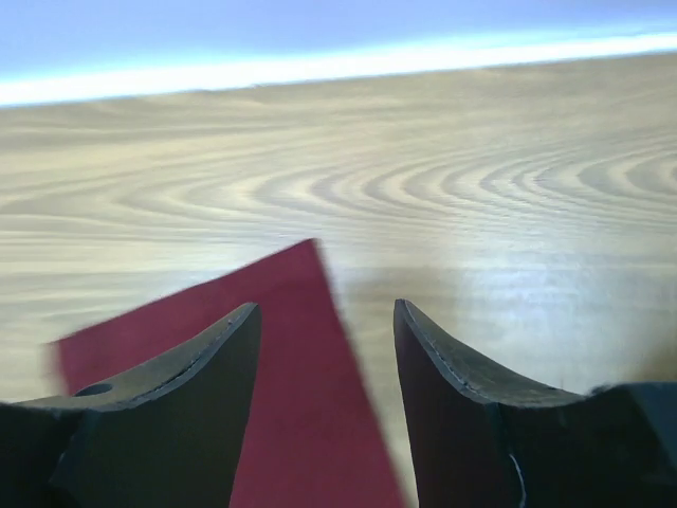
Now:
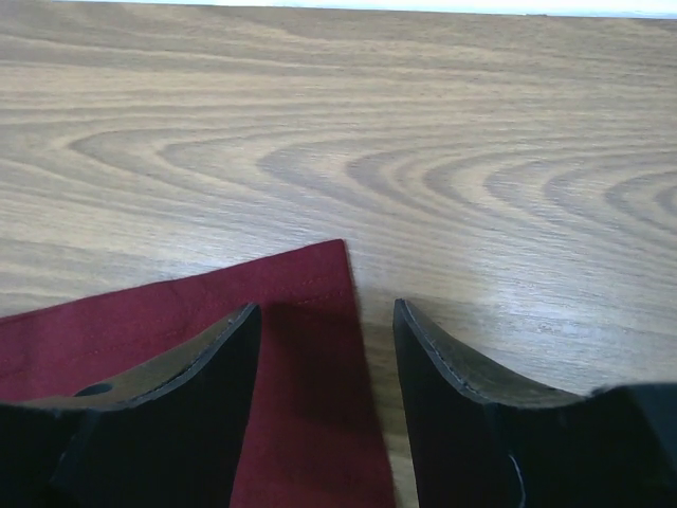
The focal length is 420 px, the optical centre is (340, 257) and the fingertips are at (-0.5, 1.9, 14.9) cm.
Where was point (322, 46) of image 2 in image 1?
[290, 109]
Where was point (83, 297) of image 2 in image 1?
[136, 308]
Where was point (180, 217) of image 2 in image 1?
[200, 239]
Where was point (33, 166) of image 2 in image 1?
[87, 219]
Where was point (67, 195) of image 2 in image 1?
[115, 235]
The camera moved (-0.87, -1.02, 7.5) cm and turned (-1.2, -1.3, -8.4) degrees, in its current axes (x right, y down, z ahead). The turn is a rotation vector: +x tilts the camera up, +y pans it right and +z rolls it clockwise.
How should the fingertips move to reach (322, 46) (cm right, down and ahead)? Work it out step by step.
In image 1: (290, 109)
Lens distortion: small
With the camera's turn undone = (290, 109) rotated by (1.2, 1.3, 8.4) degrees = (322, 94)
Shift in y = 94 − 46 = 48 px
Pixels from centre = 94 − 257 = -163 px
Depth = (focal length × move down − pixels from centre × move ahead) ÷ shift = (420 × (-1.02) − (-163) × 7.5) ÷ 48 = (-428.4 − (-1222.5)) ÷ 48 = 794.1 ÷ 48 = 16.5 cm
Right of the camera = (x − centre x) × depth ÷ focal length = (322 − 340) × 16.5 ÷ 420 = -0.7 cm
Down from the camera = (y − centre y) × depth ÷ focal length = (46 − 257) × 16.5 ÷ 420 = -8.3 cm
Offset = (right, down, depth) − fingertips = (-0.7, -8.3, 16.5) − (-0.5, 1.9, 14.9) = (-0.2, -10.2, 1.6) cm
Would the fingertips close on that exact spot? no
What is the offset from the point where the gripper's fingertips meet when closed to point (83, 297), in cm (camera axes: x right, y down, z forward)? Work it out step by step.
In image 1: (136, 308)
Lens distortion: small
With the camera's turn undone = (136, 308) rotated by (1.2, 1.3, 8.4) degrees = (143, 269)
Shift in x = 143 − 83 = 60 px
Pixels from centre = 143 − 340 = -197 px
Depth = (focal length × move right − pixels from centre × move ahead) ÷ shift = (420 × (-0.87) − (-197) × 7.5) ÷ 60 = (-365.4 − (-1477.5)) ÷ 60 = 1112.1 ÷ 60 = 18.5 cm
Right of the camera ≈ -11.5 cm
Down from the camera ≈ 1.8 cm
Offset = (right, down, depth) − fingertips = (-11.5, 1.8, 18.5) − (-0.5, 1.9, 14.9) = (-11.0, -0.1, 3.6) cm
Would the fingertips close on that exact spot? no
